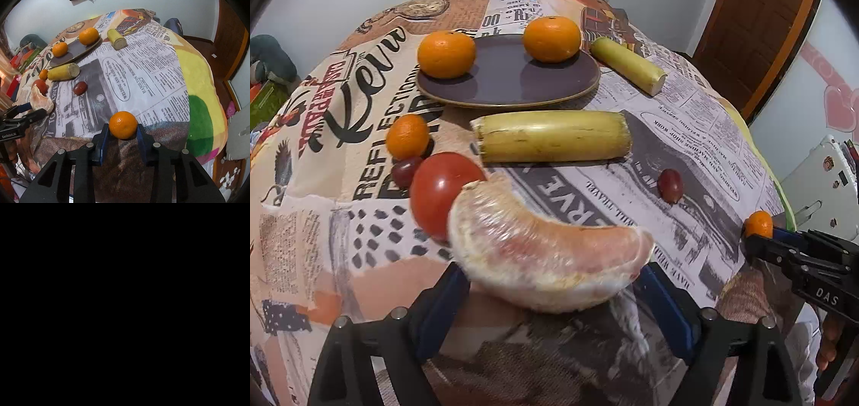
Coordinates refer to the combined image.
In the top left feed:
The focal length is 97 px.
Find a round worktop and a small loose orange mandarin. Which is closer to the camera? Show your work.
Round worktop: at (156, 65), depth ≈ 15.8 cm
Small loose orange mandarin: at (123, 125), depth ≈ 10.4 cm
Depths: 10.4 < 15.8
Closer: small loose orange mandarin
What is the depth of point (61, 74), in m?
0.177
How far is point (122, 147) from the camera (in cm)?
11.0
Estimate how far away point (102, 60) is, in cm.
20.8
